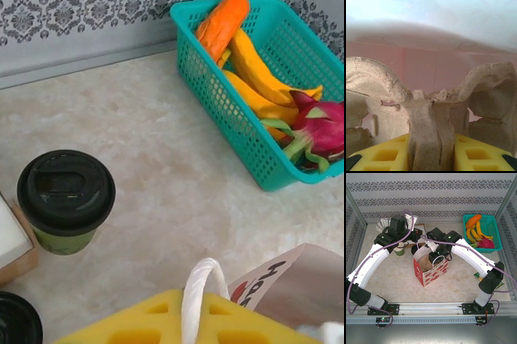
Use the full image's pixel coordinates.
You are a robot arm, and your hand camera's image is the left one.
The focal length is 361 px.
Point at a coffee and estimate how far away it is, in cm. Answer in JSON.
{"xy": [65, 200], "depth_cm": 32.1}
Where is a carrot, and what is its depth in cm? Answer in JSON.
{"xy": [222, 23], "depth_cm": 57.6}
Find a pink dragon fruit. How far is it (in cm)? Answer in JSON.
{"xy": [329, 126], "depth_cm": 52.7}
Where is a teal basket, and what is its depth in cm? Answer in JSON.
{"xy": [249, 127], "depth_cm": 49.1}
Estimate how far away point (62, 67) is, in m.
0.56
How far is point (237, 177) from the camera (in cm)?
55.5
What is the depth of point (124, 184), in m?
0.49
